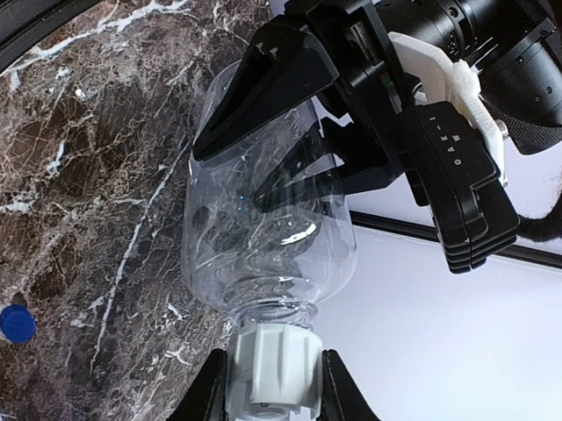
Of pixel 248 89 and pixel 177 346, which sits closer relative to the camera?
pixel 248 89

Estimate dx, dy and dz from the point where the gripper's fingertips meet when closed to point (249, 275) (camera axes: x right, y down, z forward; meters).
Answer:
(-0.008, -0.030, 0.008)

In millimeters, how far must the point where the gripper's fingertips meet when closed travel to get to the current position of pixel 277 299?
23

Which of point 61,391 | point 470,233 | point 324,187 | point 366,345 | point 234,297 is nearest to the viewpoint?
point 470,233

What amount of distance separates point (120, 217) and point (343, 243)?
0.23 meters

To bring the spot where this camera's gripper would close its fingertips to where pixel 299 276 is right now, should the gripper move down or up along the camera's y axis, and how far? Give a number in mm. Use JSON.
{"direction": "up", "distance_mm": 29}

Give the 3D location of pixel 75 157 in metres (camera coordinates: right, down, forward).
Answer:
(-0.162, -0.044, 0.208)

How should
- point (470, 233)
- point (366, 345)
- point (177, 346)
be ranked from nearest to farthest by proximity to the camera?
point (470, 233) < point (177, 346) < point (366, 345)

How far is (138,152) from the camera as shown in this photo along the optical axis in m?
0.27

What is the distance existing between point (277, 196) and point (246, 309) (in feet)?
0.14

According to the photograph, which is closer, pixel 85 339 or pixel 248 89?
pixel 248 89

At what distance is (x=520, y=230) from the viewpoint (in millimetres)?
62

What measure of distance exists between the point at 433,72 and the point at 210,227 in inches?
4.11

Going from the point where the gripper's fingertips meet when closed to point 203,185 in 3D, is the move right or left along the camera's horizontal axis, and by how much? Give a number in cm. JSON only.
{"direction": "left", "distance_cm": 3.1}

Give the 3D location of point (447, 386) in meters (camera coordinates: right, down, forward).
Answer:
(0.393, 0.395, 0.518)

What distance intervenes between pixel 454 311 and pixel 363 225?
0.35 m

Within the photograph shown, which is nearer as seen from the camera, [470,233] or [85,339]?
[470,233]

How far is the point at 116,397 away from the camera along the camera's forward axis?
276 mm

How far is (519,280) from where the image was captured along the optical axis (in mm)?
591

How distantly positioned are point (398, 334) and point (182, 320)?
51.5 centimetres

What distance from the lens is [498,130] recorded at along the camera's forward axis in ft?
0.22

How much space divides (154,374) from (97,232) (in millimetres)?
213

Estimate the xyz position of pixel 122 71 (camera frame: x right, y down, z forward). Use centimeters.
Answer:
(-13.4, -12.5, 22.7)

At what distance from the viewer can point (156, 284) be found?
319 mm

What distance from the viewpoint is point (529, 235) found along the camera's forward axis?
0.06 meters

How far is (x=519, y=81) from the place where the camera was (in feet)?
0.36

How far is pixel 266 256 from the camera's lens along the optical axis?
0.341 ft
